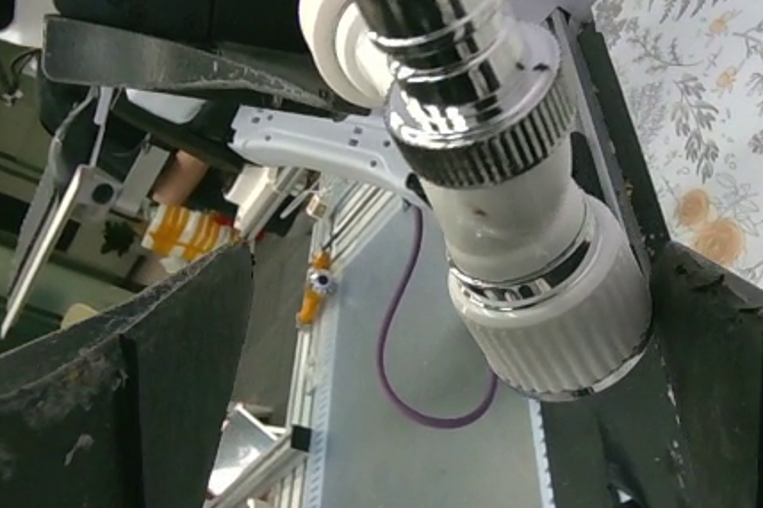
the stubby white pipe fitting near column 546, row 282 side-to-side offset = Right by 16mm
